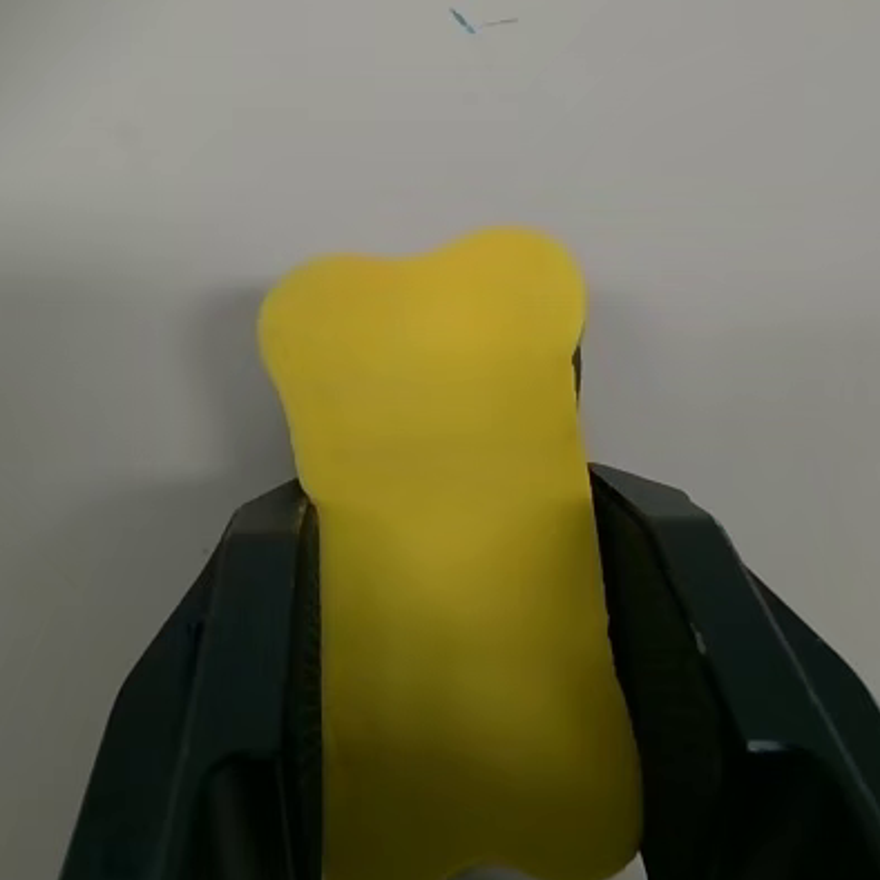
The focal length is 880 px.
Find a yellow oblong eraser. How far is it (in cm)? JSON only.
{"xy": [476, 738], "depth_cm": 8.0}
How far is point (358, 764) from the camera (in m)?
0.08
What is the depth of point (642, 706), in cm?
7.6
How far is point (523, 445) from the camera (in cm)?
8.8
